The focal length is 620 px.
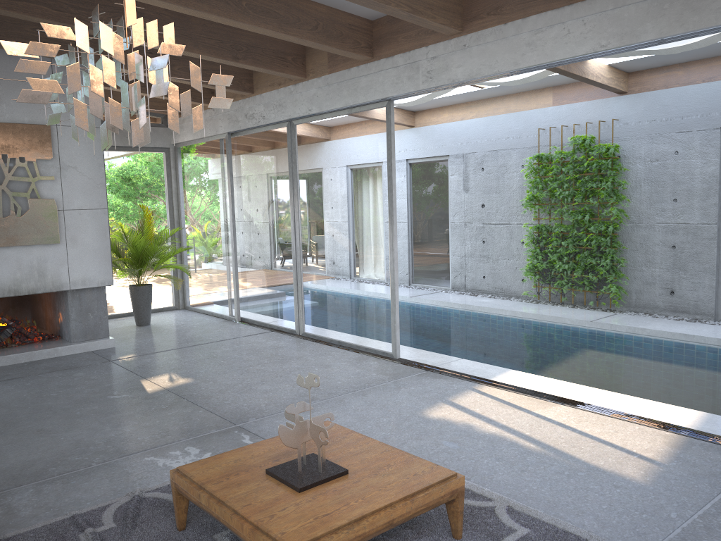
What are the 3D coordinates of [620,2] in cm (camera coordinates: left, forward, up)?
(-182, 437, 188)

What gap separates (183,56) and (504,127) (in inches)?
210

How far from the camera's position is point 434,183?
11736 mm

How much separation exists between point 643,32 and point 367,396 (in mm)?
3531

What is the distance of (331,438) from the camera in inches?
141

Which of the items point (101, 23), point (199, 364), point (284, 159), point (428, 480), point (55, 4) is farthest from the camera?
point (284, 159)

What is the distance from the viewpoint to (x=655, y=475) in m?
3.78

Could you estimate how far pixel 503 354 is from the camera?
7.04 metres

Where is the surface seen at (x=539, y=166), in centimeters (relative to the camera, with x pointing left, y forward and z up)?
(-276, 961, 160)

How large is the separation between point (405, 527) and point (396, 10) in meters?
3.81

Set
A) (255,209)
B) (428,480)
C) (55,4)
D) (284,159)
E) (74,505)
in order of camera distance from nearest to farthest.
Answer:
(428,480), (74,505), (55,4), (284,159), (255,209)

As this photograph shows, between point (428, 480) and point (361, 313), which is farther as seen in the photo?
point (361, 313)

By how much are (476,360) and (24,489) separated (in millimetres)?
4496

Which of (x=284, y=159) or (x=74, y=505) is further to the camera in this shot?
(x=284, y=159)

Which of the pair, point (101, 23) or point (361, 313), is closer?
point (101, 23)

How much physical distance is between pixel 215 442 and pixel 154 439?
1.57 feet

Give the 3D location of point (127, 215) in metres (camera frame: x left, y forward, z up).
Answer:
(3.70, 9.90, 0.88)

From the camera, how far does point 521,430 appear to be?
4563 millimetres

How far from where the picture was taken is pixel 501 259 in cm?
1062

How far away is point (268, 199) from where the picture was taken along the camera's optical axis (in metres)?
8.39

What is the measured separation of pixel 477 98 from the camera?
35.2 feet

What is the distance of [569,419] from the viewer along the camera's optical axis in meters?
4.77

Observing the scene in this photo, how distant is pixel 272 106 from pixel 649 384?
5.32m
